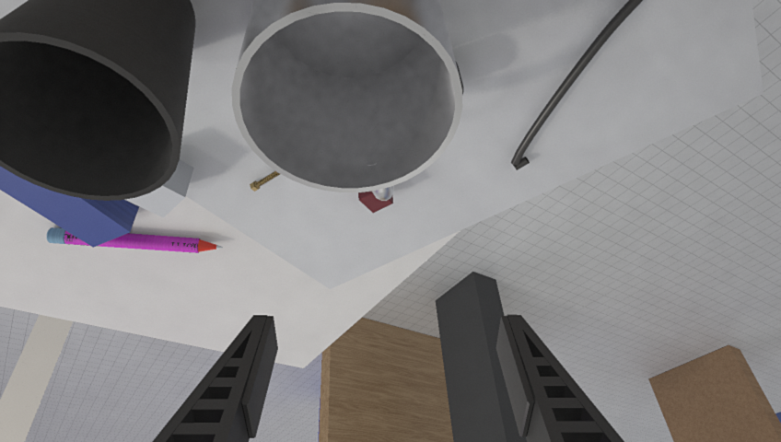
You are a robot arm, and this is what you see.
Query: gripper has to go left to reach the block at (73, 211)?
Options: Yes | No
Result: Yes
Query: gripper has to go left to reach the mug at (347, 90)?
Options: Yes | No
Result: Yes
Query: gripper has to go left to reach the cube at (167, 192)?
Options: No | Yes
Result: Yes
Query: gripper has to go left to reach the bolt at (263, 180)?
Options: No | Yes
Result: Yes
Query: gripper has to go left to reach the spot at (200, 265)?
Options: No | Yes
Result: Yes
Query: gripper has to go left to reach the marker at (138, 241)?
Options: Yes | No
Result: Yes
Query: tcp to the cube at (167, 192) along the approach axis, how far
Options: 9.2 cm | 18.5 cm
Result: 18.5 cm
